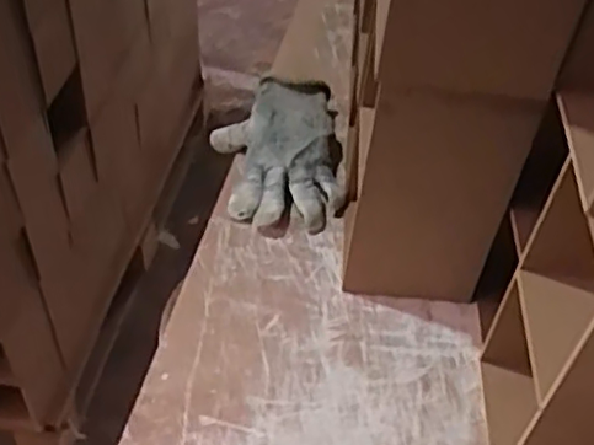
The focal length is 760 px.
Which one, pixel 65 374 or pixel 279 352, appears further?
pixel 65 374

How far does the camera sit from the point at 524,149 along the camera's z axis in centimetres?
50.8

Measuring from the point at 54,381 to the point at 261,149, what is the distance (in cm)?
61.4

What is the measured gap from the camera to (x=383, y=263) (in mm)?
608

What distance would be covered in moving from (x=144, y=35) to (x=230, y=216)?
2.545ft

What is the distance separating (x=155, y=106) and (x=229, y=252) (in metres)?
0.839

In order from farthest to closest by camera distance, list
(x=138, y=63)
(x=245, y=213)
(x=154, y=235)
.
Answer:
(x=154, y=235) > (x=138, y=63) > (x=245, y=213)

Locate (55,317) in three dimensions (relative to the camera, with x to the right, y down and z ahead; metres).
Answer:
(-0.361, 0.143, 1.139)

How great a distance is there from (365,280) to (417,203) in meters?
0.099

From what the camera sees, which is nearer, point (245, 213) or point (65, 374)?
point (245, 213)

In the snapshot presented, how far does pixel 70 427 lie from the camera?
1.184m

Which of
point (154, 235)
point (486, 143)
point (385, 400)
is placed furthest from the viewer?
point (154, 235)

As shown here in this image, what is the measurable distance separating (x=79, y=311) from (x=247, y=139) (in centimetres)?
57.6

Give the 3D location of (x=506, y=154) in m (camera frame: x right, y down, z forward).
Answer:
(0.141, -0.046, 0.513)

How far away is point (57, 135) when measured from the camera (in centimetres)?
106.8

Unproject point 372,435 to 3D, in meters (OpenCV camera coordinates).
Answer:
(0.054, 0.153, 0.546)

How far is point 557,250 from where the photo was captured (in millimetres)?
490

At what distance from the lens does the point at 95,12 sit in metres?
1.188

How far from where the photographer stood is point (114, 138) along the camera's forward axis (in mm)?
1269

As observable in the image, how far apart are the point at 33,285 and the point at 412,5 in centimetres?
80.2

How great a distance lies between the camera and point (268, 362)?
58.2 cm

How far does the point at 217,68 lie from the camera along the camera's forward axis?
197.4 centimetres
